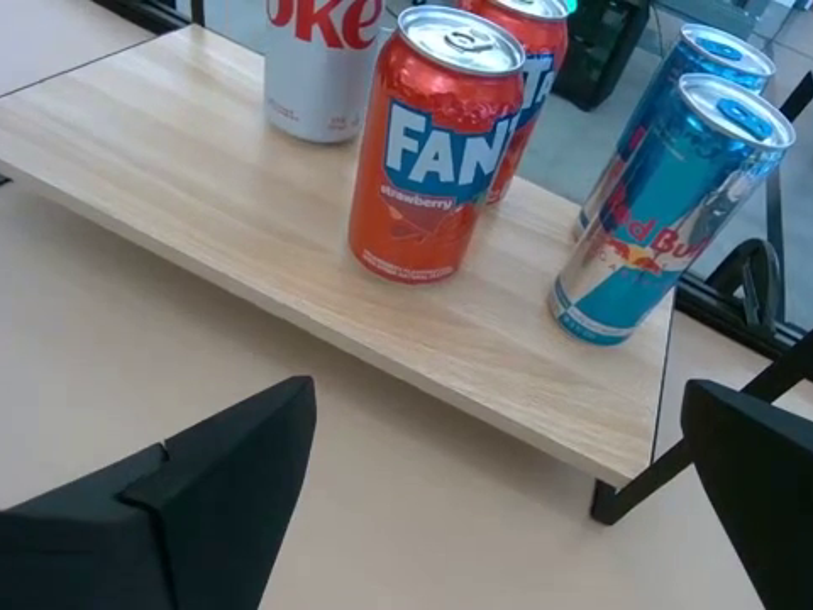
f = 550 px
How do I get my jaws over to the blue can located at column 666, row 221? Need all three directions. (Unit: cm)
8.3 cm right, 0.6 cm up and 14.5 cm forward.
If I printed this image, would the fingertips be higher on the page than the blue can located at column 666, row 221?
No.
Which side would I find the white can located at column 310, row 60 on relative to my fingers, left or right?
Left.
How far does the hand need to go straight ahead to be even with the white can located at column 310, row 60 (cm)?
24.0 cm.
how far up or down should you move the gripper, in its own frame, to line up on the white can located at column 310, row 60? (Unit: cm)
7.7 cm up.
